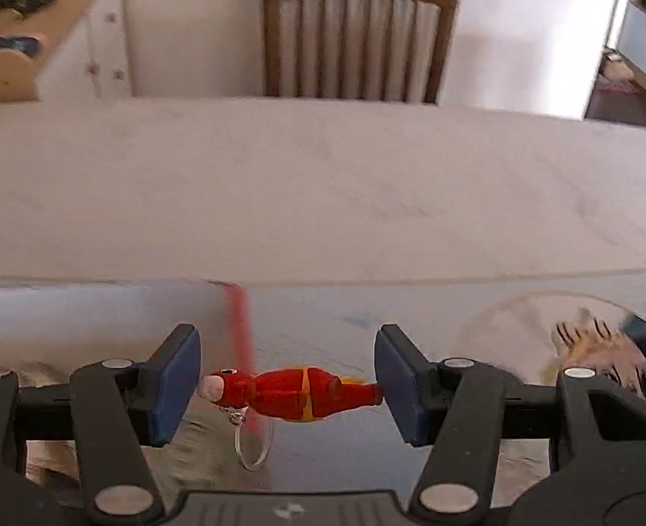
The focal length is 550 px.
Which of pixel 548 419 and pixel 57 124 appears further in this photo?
pixel 57 124

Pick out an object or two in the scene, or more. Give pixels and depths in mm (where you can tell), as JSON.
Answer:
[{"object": "clear key ring", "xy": [252, 439]}, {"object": "wooden slat-back chair", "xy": [359, 28], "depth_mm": 1201}, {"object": "small red-and-yellow plastic figurine", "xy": [288, 391], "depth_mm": 148}, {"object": "pale marble-look table", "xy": [331, 184], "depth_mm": 553}]

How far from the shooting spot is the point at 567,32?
52.07 inches

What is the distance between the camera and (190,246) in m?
0.48

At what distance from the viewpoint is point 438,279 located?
0.47 meters

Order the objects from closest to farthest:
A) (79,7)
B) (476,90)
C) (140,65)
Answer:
1. (79,7)
2. (140,65)
3. (476,90)

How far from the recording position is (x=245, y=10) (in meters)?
1.19

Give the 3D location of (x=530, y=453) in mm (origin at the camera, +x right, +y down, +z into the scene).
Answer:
(145, 135, 354)

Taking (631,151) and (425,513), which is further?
(631,151)

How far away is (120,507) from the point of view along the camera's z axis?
6.1 centimetres

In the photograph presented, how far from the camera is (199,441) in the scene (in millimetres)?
330

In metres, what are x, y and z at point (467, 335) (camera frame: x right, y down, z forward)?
(0.114, 0.059, 0.428)

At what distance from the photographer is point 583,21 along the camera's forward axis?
1301mm

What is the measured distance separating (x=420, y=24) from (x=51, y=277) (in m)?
1.05

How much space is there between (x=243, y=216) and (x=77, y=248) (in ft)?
0.51

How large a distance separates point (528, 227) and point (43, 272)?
1.505ft

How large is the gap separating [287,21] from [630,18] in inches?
98.01

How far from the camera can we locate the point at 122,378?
99 millimetres
